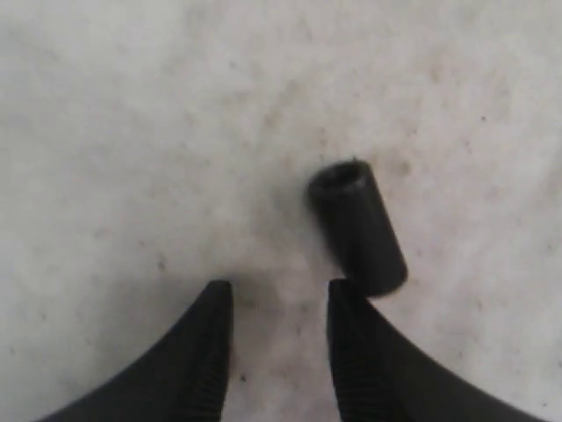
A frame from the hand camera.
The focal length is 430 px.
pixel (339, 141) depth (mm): 123
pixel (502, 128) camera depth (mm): 135
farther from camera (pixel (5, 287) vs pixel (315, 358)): pixel (315, 358)
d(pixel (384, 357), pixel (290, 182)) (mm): 57
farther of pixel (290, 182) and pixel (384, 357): pixel (290, 182)
